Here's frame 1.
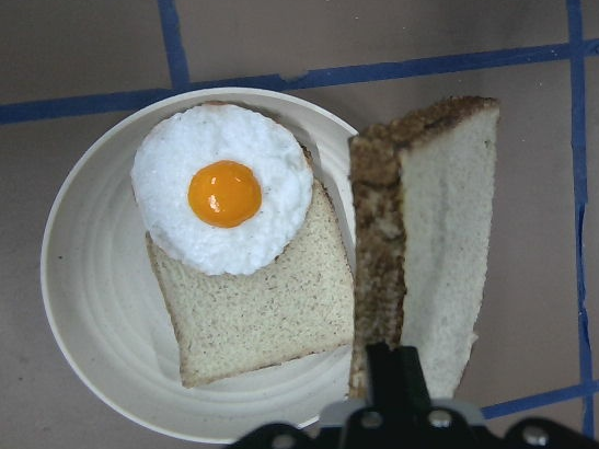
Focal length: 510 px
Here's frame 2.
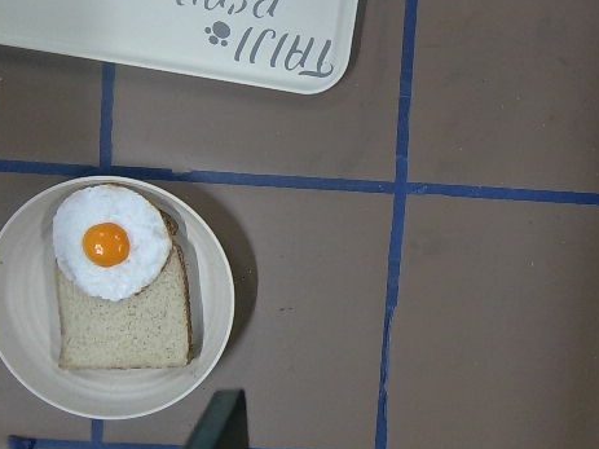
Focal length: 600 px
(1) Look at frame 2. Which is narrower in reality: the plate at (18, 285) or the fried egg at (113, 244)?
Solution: fried egg
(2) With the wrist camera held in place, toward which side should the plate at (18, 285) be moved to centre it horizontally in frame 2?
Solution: right
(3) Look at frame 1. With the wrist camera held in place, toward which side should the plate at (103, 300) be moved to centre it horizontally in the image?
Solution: right
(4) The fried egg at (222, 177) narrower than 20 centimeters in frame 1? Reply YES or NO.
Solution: YES
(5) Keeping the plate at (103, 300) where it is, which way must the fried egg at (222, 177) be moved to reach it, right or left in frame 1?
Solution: left
